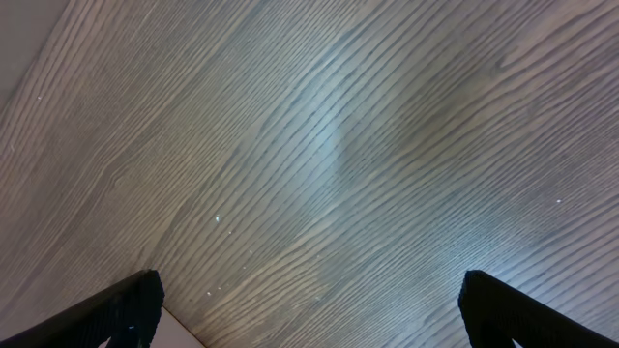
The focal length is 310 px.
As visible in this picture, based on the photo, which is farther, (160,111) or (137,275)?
(160,111)

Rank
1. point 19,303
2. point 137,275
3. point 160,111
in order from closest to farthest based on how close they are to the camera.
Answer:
point 137,275
point 160,111
point 19,303

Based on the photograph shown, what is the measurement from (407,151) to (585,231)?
185 millimetres

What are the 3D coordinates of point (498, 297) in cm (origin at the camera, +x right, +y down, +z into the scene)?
(4.7, 3.0, 7.6)

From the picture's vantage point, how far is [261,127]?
341 mm

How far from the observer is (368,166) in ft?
1.074

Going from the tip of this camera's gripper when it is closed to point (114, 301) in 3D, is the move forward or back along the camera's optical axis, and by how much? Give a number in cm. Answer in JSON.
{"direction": "back", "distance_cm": 2.1}

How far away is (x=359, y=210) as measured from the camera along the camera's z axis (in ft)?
1.113

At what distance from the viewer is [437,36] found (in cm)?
29.0

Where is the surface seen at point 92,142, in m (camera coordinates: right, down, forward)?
(-0.267, -0.038, 0.388)

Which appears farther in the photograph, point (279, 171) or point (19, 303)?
point (19, 303)

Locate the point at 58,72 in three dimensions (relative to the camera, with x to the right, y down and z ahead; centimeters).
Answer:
(-30.1, -12.2, 37.7)

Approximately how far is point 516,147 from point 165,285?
43.8cm

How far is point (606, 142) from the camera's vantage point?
11.06 inches

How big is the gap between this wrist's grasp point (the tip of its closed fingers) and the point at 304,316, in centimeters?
31.8

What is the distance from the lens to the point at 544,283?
31.7cm

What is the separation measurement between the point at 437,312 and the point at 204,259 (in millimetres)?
280

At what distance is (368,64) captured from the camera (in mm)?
307

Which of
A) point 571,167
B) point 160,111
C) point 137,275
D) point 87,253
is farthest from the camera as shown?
point 87,253

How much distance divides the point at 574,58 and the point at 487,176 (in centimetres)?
12.3

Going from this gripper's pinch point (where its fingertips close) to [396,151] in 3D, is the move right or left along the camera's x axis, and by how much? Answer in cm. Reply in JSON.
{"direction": "right", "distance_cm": 9.1}

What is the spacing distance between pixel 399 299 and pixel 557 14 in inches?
12.29

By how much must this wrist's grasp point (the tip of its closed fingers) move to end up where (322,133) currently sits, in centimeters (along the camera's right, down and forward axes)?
(1.7, -7.6, 23.5)

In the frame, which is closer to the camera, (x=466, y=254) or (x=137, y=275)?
(x=137, y=275)

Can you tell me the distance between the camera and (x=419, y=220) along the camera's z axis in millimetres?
329

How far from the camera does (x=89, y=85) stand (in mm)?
372

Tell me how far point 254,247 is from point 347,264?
111 mm
